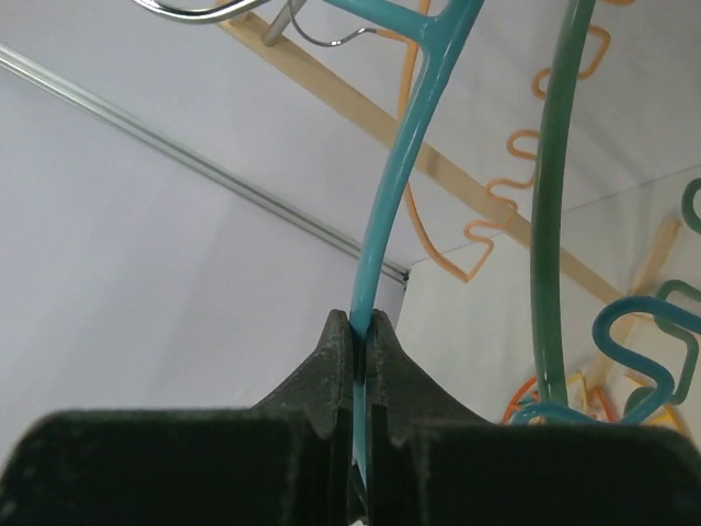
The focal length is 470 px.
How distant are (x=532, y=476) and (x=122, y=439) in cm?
2.8

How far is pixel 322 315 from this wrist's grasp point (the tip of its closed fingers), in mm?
953

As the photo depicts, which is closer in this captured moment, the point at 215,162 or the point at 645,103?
the point at 645,103

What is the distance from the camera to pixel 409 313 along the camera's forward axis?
3.553 feet

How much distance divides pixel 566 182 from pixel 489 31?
0.992ft

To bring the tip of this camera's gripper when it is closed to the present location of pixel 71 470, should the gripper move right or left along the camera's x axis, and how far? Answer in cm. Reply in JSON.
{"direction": "left", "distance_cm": 2.2}

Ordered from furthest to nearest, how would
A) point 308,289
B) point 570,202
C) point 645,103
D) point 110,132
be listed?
point 308,289, point 110,132, point 570,202, point 645,103

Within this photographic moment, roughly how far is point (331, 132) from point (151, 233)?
41.8 centimetres

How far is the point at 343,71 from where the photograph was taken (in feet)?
2.203

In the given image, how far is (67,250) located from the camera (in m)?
0.864

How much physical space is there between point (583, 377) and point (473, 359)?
0.236 meters

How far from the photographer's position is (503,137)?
69.6 centimetres

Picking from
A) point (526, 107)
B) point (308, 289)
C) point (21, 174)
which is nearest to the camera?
point (526, 107)

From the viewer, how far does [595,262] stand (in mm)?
705

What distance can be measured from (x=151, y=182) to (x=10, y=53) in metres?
0.314

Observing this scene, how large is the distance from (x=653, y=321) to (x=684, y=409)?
0.383 feet

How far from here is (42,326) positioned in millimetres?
821

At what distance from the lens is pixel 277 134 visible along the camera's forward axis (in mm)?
855

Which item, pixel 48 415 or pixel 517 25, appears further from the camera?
pixel 48 415

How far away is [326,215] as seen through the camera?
1.075 metres

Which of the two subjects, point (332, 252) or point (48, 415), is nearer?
point (48, 415)

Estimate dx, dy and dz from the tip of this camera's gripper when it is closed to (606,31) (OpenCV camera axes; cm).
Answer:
(27.7, -27.1, 35.4)

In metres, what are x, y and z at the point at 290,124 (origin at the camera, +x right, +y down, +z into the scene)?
(-0.102, -0.239, 0.819)

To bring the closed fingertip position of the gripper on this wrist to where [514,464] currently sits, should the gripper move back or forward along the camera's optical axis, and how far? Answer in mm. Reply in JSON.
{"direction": "back", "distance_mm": 118}

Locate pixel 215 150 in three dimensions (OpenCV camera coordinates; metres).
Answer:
(-0.275, -0.229, 0.971)

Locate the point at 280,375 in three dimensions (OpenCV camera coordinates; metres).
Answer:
(-0.148, 0.240, 1.016)

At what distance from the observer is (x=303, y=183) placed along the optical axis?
98.0 centimetres
